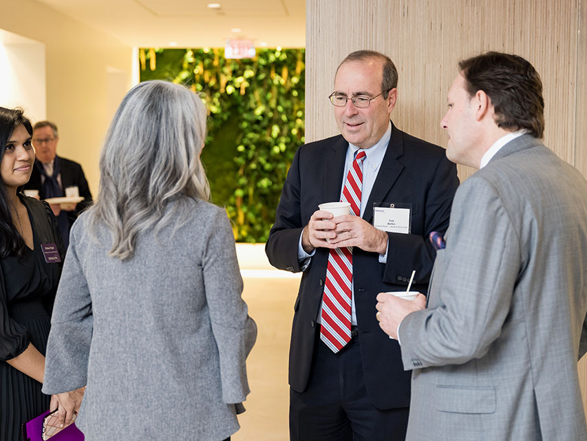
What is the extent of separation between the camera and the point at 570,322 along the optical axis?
1408 mm

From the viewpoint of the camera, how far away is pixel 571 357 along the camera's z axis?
4.63 ft

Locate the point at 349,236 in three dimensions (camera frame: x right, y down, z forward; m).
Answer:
(0.17, 0.05, 1.93)

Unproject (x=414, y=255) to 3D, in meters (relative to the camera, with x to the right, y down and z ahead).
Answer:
(0.38, 0.11, 2.00)

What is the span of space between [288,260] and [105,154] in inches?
32.3

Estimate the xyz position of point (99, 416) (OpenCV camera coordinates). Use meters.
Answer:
(-0.46, 0.47, 1.50)

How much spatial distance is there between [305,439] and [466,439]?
84 cm

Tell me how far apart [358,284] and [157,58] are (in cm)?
958

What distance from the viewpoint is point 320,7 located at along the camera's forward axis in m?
2.82

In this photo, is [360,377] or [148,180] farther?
[360,377]

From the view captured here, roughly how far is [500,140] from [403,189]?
2.12 feet

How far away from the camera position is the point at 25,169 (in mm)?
2176

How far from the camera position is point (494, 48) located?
282cm

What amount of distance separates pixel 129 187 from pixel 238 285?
35 cm

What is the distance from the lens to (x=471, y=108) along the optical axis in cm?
147

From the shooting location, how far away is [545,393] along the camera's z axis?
1.39 meters

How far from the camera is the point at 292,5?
6650 millimetres

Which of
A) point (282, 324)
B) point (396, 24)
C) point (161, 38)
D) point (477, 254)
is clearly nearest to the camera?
point (477, 254)

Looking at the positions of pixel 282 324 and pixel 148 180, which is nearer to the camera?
pixel 148 180

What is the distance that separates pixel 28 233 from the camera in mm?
2252

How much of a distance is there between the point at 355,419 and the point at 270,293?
575cm

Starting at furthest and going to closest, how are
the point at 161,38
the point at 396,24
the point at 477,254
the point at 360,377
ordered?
the point at 161,38 > the point at 396,24 > the point at 360,377 > the point at 477,254

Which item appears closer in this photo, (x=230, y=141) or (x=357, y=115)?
(x=357, y=115)
